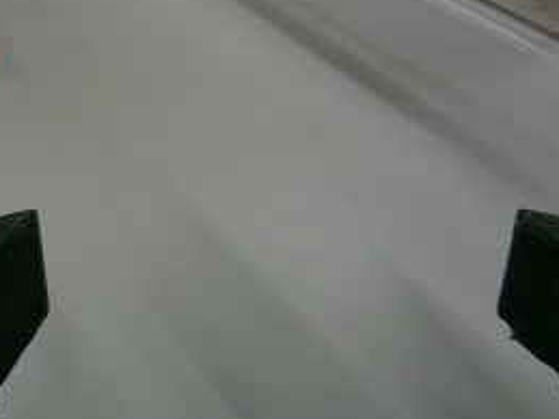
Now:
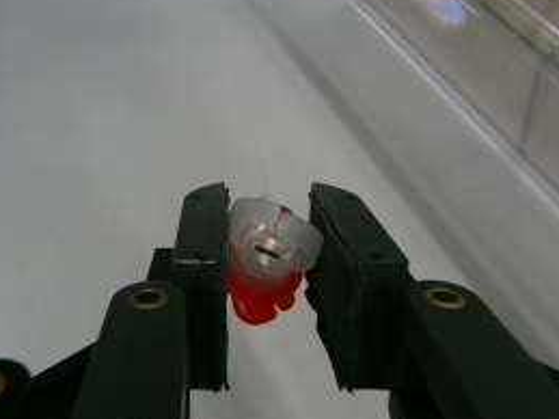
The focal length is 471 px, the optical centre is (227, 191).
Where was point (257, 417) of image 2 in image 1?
[59, 161]
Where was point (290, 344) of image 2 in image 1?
[90, 101]
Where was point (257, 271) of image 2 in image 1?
moved
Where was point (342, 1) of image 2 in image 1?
out of view
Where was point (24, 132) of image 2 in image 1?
out of view
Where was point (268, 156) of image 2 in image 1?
out of view
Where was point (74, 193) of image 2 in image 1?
out of view
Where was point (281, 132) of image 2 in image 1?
out of view
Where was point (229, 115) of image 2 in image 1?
out of view
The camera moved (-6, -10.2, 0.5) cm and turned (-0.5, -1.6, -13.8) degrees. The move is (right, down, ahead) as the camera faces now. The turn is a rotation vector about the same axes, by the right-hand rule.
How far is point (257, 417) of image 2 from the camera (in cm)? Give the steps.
In image 1: (59, 161)
Lens distortion: small
Corrected for the turn = (59, 161) rotated by (0.5, 1.6, 13.8) degrees = (86, 120)
Disparity in y = 120 − 417 = -297 px
Pixels from centre = 120 − 191 = -71 px
Depth = (focal length × move down − pixels from centre × move ahead) / disparity = (471 × (-10.2) − (-71) × 0.5) / (-297) = (-4804.2 − (-35.5)) / (-297) = -4768.7 / (-297) = 16.1 cm
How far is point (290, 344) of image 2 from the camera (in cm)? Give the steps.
In image 1: (90, 101)
Lens distortion: small
Corrected for the turn = (90, 101) rotated by (0.5, 1.6, 13.8) degrees = (129, 69)
Disparity in y = 69 − 344 = -275 px
Pixels from centre = 69 − 191 = -122 px
Depth = (focal length × move down − pixels from centre × move ahead) / disparity = (471 × (-10.2) − (-122) × 0.5) / (-275) = (-4804.2 − (-61)) / (-275) = -4743.2 / (-275) = 17.2 cm
